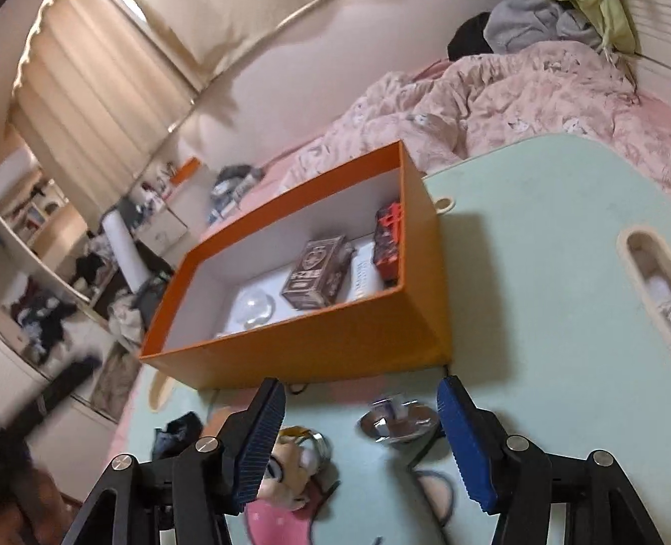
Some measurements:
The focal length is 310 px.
Q1. What's the camera depth reading for point x=271, y=409?
A1. about 9 cm

Q2. Who's closer to the camera, point x=416, y=453 or point x=259, y=371?
A2. point x=416, y=453

Q3. Could you figure out which of point x=382, y=209 and point x=247, y=273 is farther away?
A3. point x=247, y=273

Q4. Who's farther from the camera here, point x=271, y=151 or point x=378, y=279?
A4. point x=271, y=151

Q5. What's the spatial distance between point x=378, y=279 and point x=416, y=453?
A5. about 12 cm

Q6. how far between point x=259, y=371 and point x=382, y=209
A6. about 14 cm

